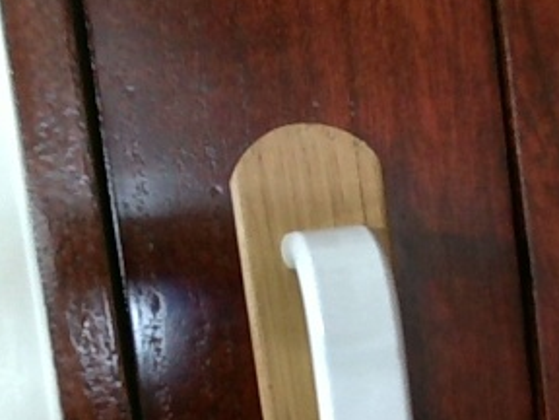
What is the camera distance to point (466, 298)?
0.151 metres

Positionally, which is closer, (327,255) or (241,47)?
(327,255)

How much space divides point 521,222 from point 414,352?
1.38 inches

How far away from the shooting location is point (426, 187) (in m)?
0.152

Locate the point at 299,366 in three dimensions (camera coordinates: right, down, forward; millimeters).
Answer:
(4, 30, 143)

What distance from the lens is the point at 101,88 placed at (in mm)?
149

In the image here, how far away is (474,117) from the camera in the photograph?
0.505ft

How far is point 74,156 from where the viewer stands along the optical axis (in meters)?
0.147

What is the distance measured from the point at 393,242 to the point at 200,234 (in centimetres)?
3.8

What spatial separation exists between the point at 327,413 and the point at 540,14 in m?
0.093

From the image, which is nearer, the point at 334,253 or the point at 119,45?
the point at 334,253

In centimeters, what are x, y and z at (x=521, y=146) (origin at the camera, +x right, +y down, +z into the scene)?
(4.9, -1.3, 15.3)

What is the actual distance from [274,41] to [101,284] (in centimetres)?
5.7

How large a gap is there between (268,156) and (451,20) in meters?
0.047

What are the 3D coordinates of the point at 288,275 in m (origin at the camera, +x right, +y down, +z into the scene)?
(0.002, 0.013, 0.145)

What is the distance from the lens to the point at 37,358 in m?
0.145

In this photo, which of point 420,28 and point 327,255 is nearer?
point 327,255

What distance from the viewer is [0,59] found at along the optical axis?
0.488ft

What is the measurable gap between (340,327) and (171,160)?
5.1cm

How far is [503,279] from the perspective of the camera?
0.500 feet

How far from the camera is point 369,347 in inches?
4.60
